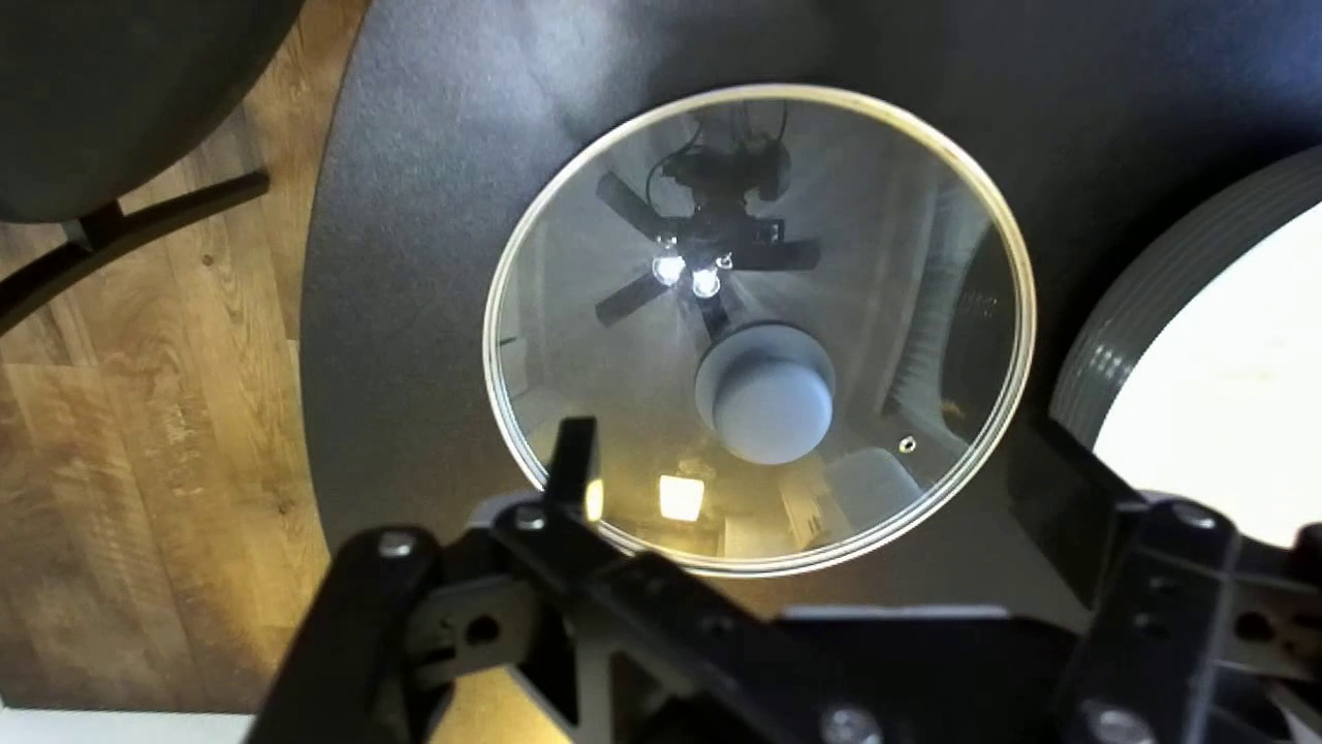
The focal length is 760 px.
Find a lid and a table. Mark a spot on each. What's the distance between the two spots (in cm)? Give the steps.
Lid: pixel (759, 331), depth ≈ 34.3 cm
Table: pixel (403, 341), depth ≈ 36.9 cm
Gap in the image plane ≈ 17.0 cm
Depth gap = 36.9 - 34.3 = 2.6 cm
Total distance = √(gap in the image plane² + depth gap²) = √(17.0² + 2.6²) = 17.2 cm
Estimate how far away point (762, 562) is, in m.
0.428
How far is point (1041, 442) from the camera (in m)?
0.147
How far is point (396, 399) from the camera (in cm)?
38.3
